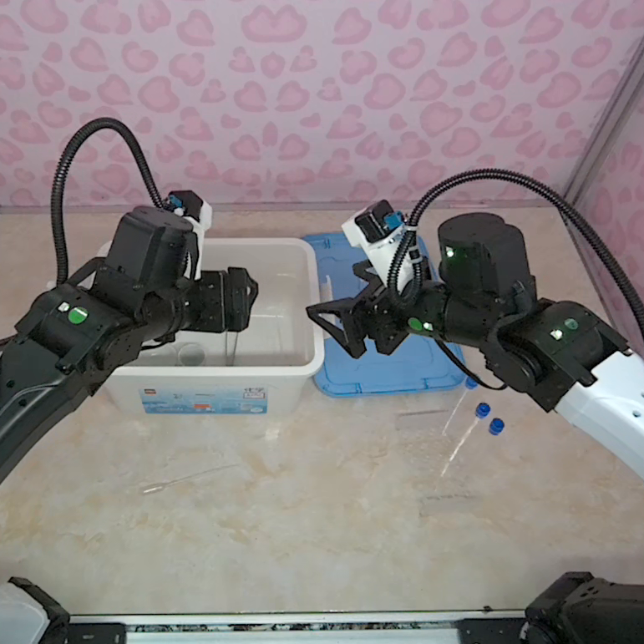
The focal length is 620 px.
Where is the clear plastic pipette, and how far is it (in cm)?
(151, 489), 88.0 cm
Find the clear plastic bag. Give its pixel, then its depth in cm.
(436, 497), 84.3 cm
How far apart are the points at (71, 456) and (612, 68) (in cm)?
106.7
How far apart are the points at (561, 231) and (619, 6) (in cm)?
42.1
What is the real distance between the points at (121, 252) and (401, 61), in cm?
69.6
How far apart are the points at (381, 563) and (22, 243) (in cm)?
82.5
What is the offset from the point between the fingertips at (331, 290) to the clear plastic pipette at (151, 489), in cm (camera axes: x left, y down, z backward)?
22.9, 28.7, -15.8
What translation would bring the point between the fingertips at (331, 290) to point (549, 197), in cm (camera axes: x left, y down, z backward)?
-17.0, -9.0, 16.3
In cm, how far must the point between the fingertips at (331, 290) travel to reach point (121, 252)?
28.1
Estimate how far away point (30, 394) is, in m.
0.46
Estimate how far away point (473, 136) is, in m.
1.15
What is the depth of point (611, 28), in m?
0.99
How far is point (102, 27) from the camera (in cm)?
98.3
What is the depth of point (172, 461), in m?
0.91
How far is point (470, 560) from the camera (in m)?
0.83
